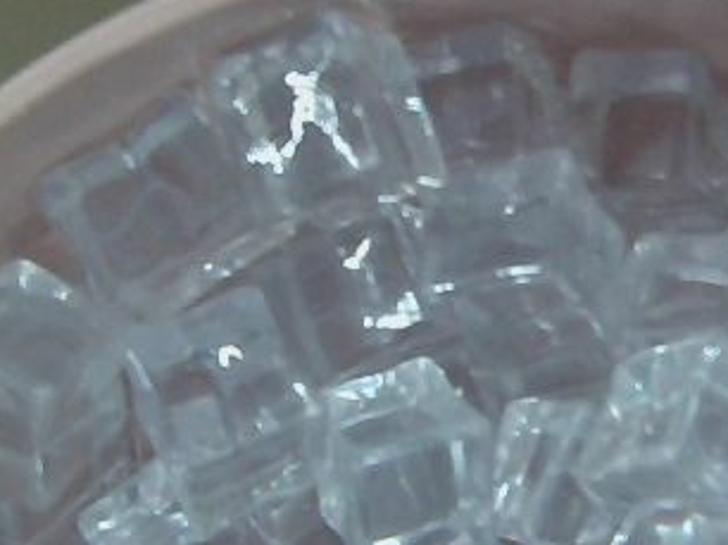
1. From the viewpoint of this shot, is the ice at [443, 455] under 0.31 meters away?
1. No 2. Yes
2.
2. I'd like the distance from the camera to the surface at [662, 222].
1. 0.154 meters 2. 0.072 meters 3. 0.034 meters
1.
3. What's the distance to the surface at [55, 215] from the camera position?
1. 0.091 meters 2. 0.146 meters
2.
